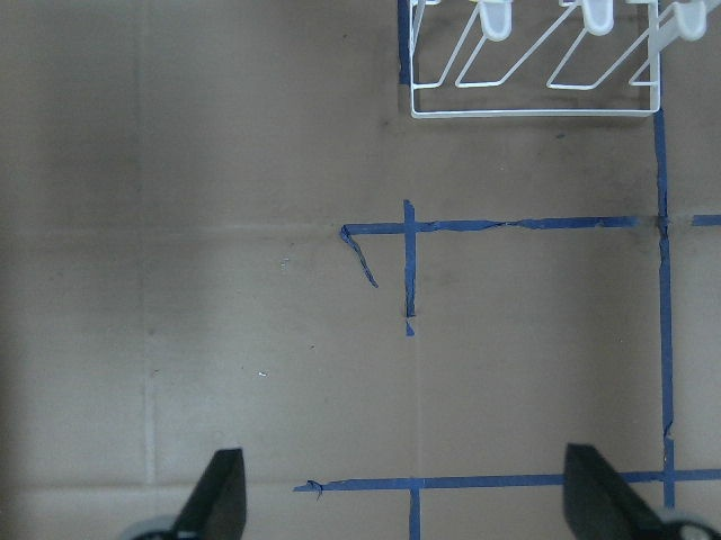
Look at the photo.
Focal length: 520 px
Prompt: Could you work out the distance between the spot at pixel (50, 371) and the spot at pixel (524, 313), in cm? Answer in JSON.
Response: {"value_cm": 44.8}

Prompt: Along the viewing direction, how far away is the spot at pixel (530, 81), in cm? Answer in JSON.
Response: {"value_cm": 49.1}

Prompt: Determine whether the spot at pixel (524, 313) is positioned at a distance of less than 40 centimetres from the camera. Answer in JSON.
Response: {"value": false}

